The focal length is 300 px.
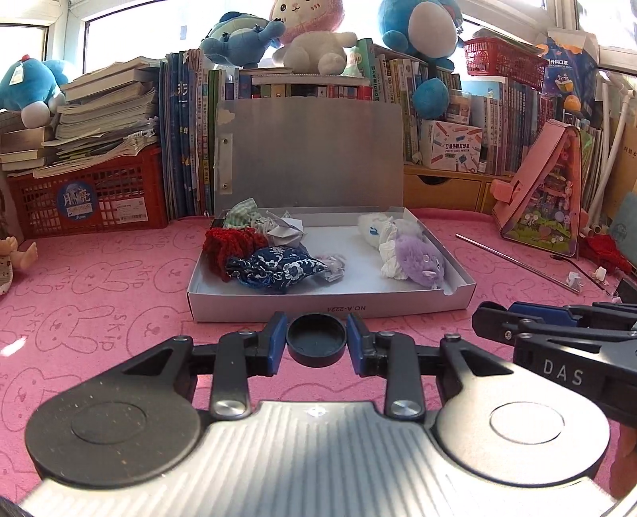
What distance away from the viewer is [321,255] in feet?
1.255

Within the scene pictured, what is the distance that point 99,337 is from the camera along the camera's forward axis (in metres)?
0.230

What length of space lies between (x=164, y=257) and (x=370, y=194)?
33.5 centimetres

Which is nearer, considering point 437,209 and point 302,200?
point 302,200

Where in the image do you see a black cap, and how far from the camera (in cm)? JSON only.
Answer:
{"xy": [315, 338], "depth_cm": 14.7}

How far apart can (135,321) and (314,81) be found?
440 millimetres

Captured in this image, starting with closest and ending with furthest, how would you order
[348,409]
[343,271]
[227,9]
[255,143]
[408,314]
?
[348,409]
[408,314]
[343,271]
[255,143]
[227,9]

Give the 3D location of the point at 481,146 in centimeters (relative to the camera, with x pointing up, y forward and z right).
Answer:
(21.4, 52.1, 33.5)

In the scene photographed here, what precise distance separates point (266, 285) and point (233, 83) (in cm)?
34.5

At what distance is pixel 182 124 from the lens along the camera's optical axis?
0.412 meters

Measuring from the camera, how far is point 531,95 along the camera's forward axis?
1.641ft

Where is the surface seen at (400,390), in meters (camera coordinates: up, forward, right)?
(-0.036, 0.068, 0.021)

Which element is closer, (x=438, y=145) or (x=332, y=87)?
(x=332, y=87)

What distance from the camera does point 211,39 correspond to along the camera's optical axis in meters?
0.391

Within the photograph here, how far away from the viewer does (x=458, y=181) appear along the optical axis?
1.752 ft

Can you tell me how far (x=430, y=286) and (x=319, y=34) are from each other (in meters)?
0.484

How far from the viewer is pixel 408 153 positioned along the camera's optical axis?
1.846 feet

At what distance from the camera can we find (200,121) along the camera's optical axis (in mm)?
424
